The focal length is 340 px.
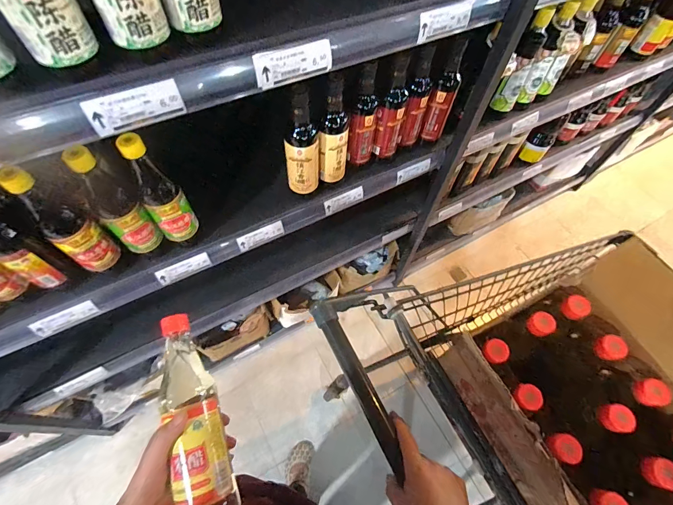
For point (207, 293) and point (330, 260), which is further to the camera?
point (330, 260)

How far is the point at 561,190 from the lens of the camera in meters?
1.83

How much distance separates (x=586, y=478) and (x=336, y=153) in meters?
0.67

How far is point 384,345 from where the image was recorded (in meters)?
1.37

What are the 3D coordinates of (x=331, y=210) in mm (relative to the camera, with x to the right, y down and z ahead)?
(-11, -96, 776)

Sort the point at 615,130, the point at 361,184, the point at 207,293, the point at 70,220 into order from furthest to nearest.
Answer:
the point at 615,130 → the point at 207,293 → the point at 361,184 → the point at 70,220

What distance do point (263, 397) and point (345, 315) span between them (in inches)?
17.74

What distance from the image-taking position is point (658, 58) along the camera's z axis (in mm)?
1140

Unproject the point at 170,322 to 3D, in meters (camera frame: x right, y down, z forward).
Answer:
(-0.211, 0.088, 0.427)

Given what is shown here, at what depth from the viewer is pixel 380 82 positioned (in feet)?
2.04

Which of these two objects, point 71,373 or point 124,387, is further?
point 124,387

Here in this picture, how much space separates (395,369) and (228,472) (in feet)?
3.33

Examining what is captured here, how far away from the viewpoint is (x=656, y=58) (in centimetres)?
114.1

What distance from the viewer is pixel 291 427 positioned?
1217mm

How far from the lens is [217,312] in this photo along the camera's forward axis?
3.094ft

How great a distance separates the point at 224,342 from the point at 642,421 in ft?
3.41

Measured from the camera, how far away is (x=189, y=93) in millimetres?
404

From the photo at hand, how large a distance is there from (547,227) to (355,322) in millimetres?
1120

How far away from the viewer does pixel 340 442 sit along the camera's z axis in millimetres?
1181

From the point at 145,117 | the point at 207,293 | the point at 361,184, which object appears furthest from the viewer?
the point at 207,293

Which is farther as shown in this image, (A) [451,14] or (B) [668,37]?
(B) [668,37]

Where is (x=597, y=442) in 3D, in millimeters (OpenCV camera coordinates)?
(388, 283, 500)

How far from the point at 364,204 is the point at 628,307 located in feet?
2.18
